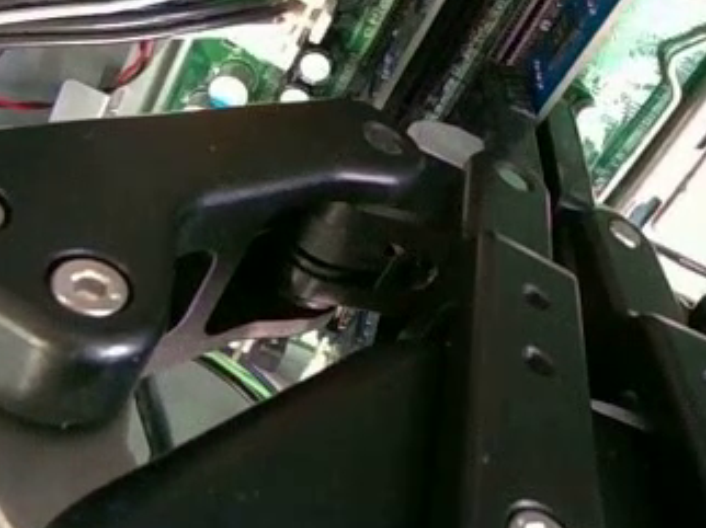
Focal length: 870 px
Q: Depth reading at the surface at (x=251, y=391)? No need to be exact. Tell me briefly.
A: Around 23 cm.
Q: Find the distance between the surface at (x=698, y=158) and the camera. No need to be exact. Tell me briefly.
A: Estimated at 18 cm.
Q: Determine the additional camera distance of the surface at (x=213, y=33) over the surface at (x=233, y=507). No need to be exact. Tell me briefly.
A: By about 7 cm.
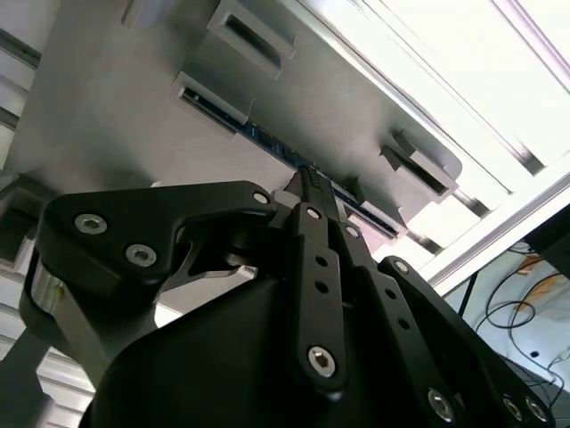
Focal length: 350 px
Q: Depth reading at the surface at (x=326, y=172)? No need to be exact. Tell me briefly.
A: Around 21 cm.
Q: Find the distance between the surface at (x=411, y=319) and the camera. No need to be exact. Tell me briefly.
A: Estimated at 9 cm.
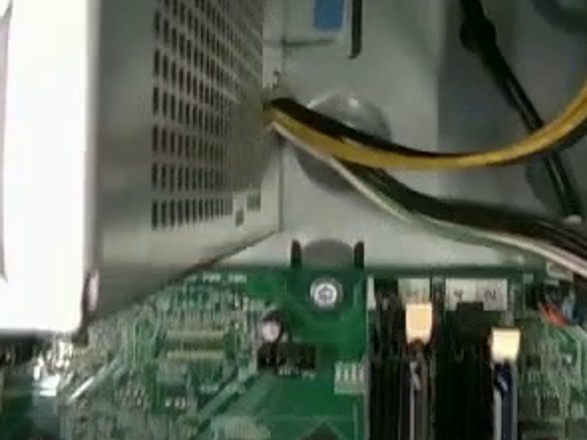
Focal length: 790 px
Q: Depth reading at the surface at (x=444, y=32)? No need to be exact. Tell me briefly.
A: Around 22 cm.
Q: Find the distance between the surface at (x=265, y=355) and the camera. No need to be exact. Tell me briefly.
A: Estimated at 21 cm.
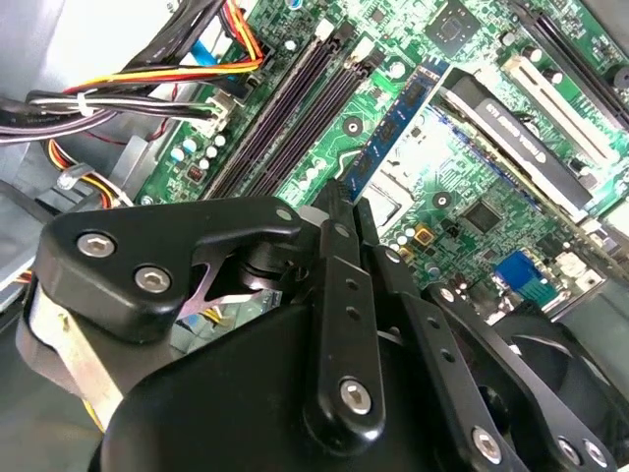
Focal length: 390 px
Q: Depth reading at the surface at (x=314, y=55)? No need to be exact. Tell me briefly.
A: Around 20 cm.
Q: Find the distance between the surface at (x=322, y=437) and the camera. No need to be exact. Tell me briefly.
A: Estimated at 6 cm.
